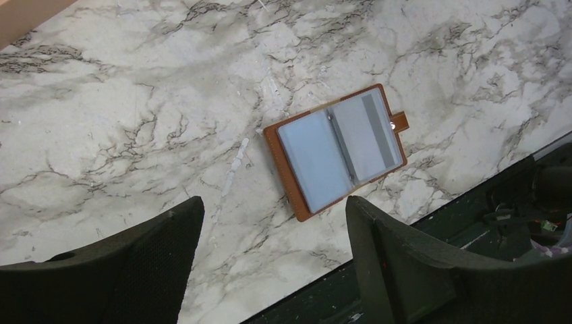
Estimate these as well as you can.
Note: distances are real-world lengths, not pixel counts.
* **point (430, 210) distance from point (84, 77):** 0.404 metres
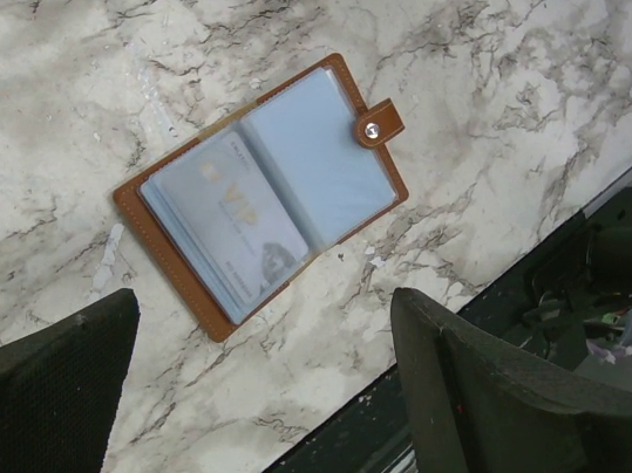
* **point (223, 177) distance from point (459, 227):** 0.206 metres
